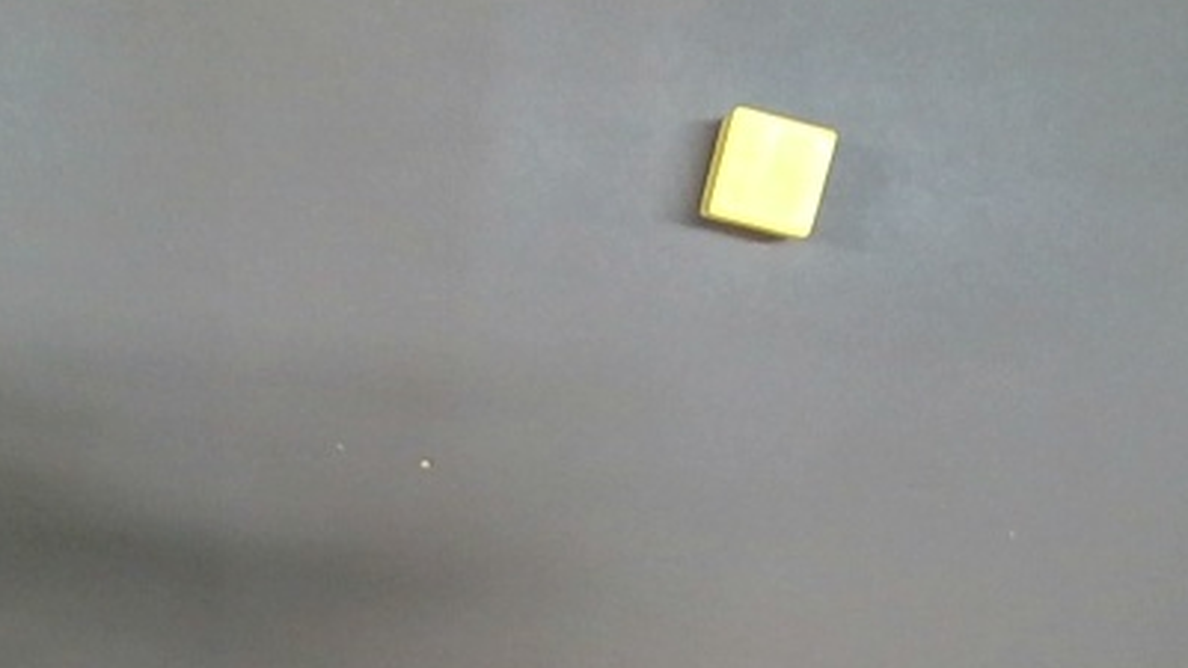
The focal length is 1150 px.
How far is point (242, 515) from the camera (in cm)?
61.0
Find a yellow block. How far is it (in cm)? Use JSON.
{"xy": [773, 158], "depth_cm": 52.6}
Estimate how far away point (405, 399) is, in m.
0.597
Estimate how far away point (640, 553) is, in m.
0.613
